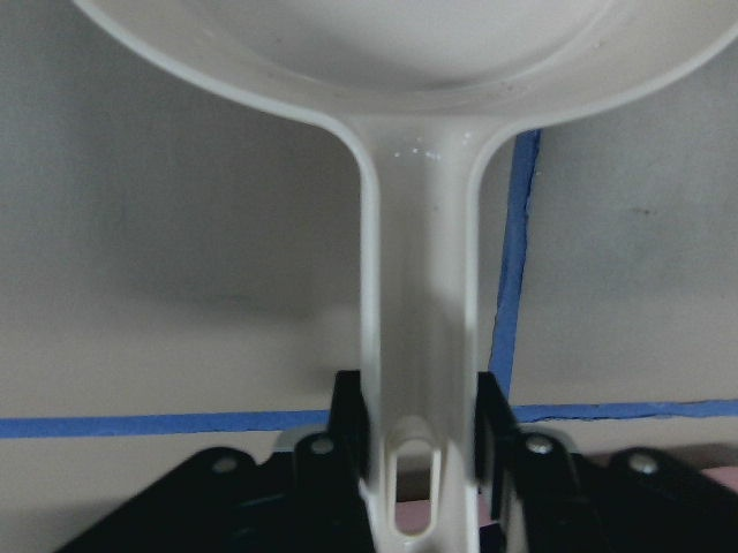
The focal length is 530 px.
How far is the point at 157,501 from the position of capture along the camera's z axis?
0.090 metres

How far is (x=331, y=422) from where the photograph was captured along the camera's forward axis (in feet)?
0.398

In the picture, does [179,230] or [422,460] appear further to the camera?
[179,230]

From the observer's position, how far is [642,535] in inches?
3.66

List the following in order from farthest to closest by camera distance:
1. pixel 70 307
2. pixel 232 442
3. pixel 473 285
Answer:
pixel 232 442
pixel 70 307
pixel 473 285

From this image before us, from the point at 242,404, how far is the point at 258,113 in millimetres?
114

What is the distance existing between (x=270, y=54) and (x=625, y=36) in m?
0.112

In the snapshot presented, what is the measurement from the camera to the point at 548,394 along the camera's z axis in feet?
0.738

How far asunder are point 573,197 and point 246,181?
0.125 metres

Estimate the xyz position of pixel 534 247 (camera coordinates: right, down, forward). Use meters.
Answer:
(0.063, -0.011, 0.209)

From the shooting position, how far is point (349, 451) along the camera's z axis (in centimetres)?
10.3

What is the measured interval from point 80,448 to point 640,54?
0.245m

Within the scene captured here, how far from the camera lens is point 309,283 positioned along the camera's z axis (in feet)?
0.674

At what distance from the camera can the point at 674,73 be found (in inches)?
5.35

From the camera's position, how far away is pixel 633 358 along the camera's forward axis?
22.5 cm

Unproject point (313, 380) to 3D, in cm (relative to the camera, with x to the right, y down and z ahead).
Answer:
(-2.5, 4.3, 21.5)

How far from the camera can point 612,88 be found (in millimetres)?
143

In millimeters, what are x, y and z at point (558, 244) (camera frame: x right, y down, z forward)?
(73, -12, 210)

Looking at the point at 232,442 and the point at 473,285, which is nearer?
the point at 473,285

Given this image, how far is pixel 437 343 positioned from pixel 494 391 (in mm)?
18

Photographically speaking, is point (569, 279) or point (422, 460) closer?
point (422, 460)

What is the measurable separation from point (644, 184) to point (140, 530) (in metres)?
0.204

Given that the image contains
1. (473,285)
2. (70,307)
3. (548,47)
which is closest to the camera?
(473,285)
